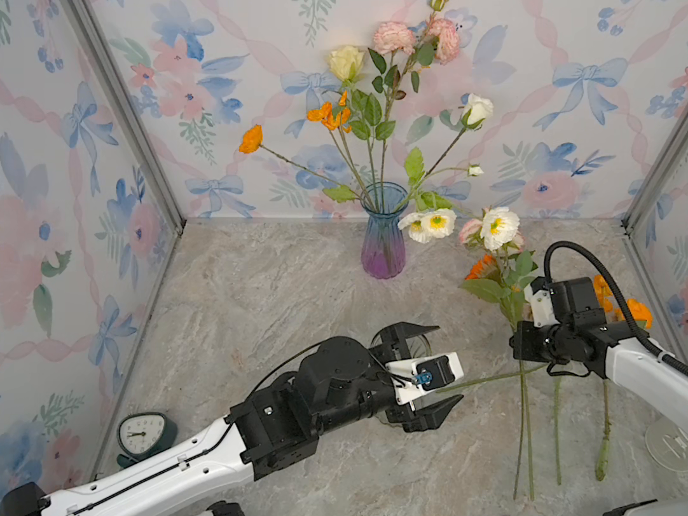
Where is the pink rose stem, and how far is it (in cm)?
(397, 55), 90.5 cm
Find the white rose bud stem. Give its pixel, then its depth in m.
(477, 109), 0.836 m
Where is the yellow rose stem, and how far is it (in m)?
(346, 63), 0.893 m
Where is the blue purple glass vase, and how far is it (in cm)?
(384, 243), 104.7 cm
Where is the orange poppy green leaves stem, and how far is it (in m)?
(605, 445), 0.852 m
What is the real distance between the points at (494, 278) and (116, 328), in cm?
79.0
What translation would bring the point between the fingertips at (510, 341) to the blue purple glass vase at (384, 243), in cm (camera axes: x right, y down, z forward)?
-24.0, -19.7, 13.7
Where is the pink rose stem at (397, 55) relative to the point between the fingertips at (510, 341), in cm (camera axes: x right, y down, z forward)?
-21.7, -54.6, -0.4
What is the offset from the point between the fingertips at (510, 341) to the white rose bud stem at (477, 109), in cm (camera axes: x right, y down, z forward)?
-8.0, -42.0, -7.3
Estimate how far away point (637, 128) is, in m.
1.063
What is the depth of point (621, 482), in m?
0.837
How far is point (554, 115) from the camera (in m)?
1.046
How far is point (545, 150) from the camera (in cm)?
111.0
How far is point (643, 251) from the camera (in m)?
1.232
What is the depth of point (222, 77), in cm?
97.0
